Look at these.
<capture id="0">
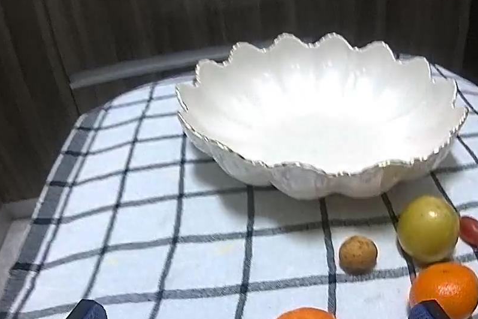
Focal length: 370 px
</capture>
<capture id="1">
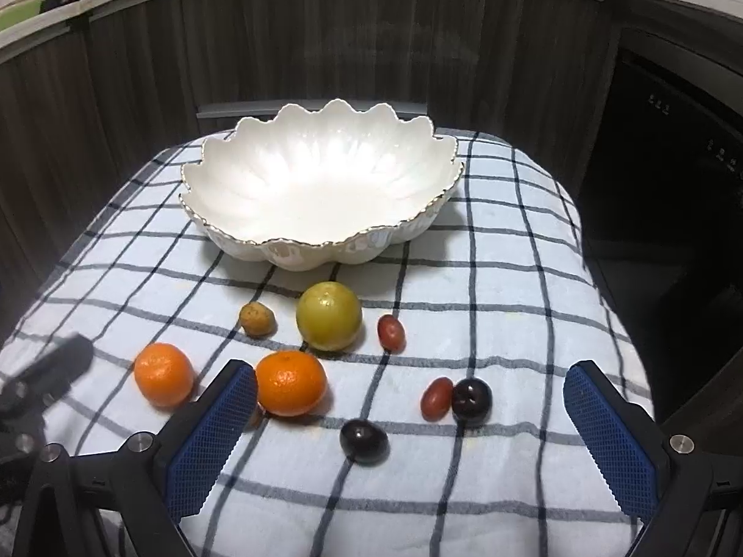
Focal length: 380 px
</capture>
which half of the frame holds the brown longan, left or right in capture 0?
right
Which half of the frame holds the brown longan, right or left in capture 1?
left
